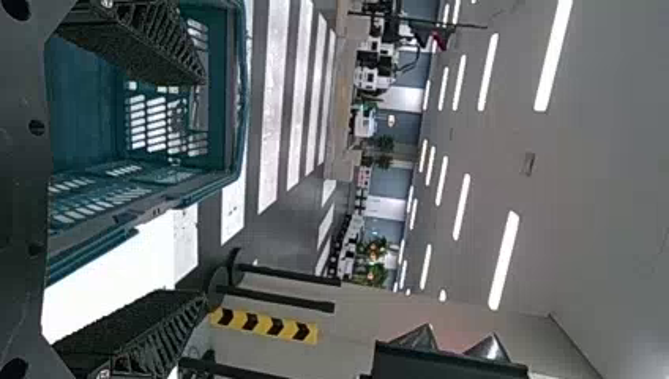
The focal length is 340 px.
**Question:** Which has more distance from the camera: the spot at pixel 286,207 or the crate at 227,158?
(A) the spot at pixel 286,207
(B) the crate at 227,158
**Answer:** A

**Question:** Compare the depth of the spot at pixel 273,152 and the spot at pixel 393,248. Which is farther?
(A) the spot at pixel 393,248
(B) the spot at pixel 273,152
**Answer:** A

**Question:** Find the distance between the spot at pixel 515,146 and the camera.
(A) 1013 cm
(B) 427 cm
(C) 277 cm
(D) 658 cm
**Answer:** B

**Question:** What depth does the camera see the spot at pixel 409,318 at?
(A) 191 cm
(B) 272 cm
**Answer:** B

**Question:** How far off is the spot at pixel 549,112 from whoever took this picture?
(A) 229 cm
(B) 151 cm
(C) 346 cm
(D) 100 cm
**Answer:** C

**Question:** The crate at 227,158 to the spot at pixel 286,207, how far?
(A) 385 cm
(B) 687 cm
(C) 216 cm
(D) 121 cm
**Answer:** A

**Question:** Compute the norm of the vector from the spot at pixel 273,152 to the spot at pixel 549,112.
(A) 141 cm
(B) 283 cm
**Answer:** B

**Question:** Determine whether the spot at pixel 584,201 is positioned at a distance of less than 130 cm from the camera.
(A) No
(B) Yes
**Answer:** A

